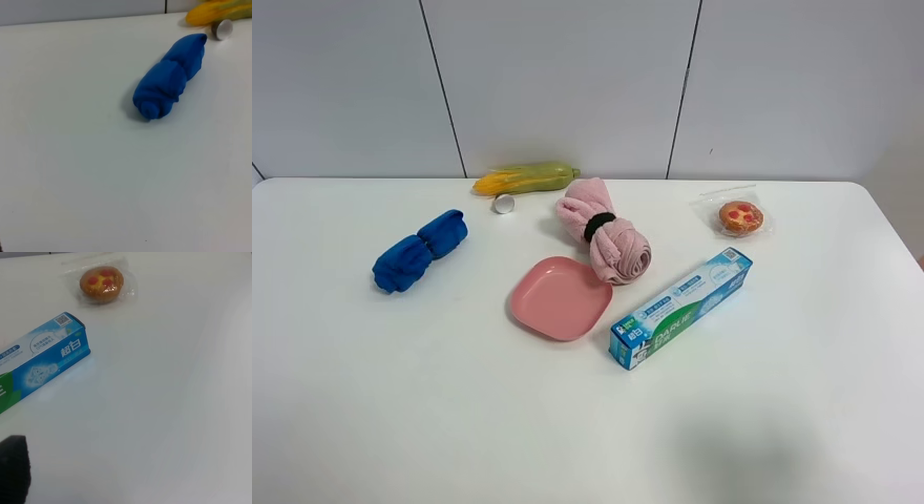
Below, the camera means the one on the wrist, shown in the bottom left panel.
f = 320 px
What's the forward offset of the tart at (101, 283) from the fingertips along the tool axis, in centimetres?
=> 44.0 cm
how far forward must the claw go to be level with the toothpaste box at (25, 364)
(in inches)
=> 11.0 in
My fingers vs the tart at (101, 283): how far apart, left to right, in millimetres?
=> left: 63 mm
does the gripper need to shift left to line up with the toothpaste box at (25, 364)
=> yes
